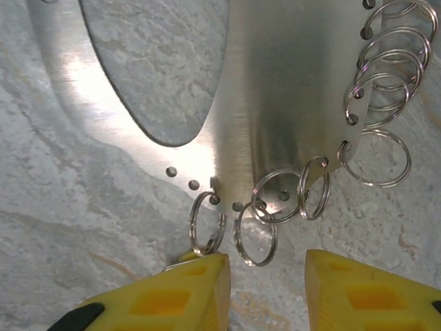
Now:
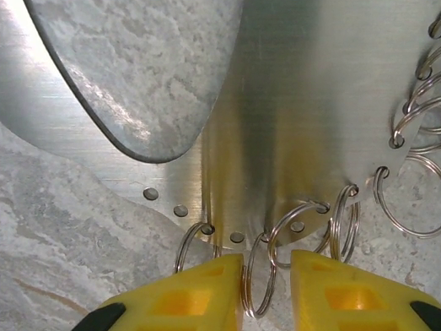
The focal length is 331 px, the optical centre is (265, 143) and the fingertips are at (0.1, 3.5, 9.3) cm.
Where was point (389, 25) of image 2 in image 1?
[329, 33]
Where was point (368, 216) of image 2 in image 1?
[354, 183]
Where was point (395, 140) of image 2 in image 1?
[350, 119]
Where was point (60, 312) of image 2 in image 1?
[117, 279]
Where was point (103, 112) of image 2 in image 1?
[146, 111]
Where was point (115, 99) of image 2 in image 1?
[154, 101]
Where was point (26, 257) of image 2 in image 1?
[93, 230]
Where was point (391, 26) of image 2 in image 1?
[330, 34]
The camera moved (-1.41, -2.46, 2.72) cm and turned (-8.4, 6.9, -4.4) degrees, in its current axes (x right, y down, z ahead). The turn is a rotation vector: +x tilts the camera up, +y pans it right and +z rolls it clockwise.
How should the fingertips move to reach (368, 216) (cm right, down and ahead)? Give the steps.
In image 1: (354, 183)
Lens distortion: small
Without the rotation = (354, 183) rotated by (8.4, -6.9, 4.4) degrees = (310, 139)
Disparity in y = 139 − 216 = -77 px
Pixels from centre = 139 − 143 = -4 px
Depth = (focal length × move down − pixels from centre × move ahead) / disparity = (331 × (-2.46) − (-4) × 2.72) / (-77) = (-814.26 − (-10.88)) / (-77) = -803.38 / (-77) = 10.4 cm
Right of the camera = (x − centre x) × depth / focal length = (368 − 265) × 10.4 / 331 = 3.2 cm
Down from the camera = (y − centre y) × depth / focal length = (216 − 143) × 10.4 / 331 = 2.3 cm
From the fingertips = (right, down, depth) − fingertips = (3.2, 2.3, 10.4) − (0.1, 3.5, 9.3) = (3.1, -1.2, 1.1) cm
Between the fingers? maybe
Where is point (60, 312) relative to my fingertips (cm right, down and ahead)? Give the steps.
In image 1: (117, 279)
Lens distortion: small
Without the rotation = (117, 279) rotated by (8.4, -6.9, 4.4) degrees = (66, 219)
Disparity in y = 219 − 312 = -93 px
Pixels from centre = 219 − 143 = 76 px
Depth = (focal length × move down − pixels from centre × move ahead) / disparity = (331 × (-2.46) − 76 × 2.72) / (-93) = (-814.26 − 206.72) / (-93) = -1020.98 / (-93) = 11.0 cm
Right of the camera = (x − centre x) × depth / focal length = (60 − 265) × 11.0 / 331 = -6.8 cm
Down from the camera = (y − centre y) × depth / focal length = (312 − 143) × 11.0 / 331 = 5.6 cm
From the fingertips = (right, down, depth) − fingertips = (-6.8, 5.6, 11.0) − (0.1, 3.5, 9.3) = (-6.9, 2.1, 1.7) cm
Between the fingers? no
